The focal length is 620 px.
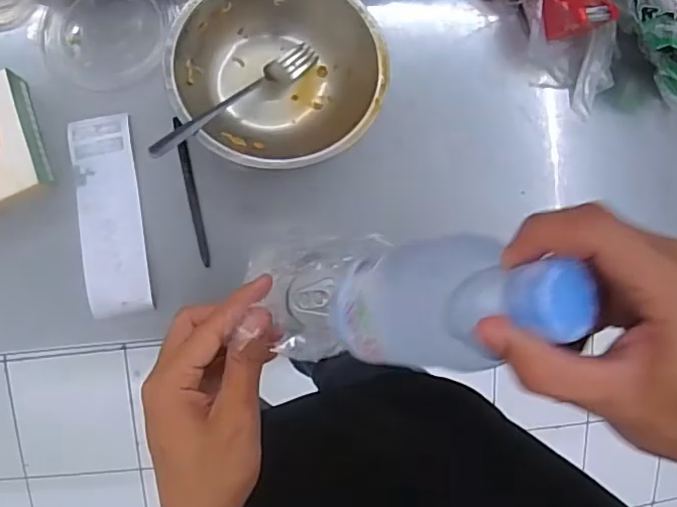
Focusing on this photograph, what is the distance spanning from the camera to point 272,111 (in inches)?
21.85

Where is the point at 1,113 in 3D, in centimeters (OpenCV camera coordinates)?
(-27.2, -13.0, 45.4)

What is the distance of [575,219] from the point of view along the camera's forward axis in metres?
0.21

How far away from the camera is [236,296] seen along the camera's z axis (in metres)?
0.35

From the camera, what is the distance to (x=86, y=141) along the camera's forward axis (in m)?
0.52

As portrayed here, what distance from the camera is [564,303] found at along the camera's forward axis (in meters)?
0.21

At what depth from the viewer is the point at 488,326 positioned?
231 mm

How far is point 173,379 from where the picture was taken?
12.39 inches

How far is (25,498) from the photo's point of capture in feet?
4.31

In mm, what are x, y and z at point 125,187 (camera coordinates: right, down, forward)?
(-186, -64, 528)

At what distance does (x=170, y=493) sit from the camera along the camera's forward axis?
30.7 cm

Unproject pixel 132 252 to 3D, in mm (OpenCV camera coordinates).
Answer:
(-179, -5, 524)
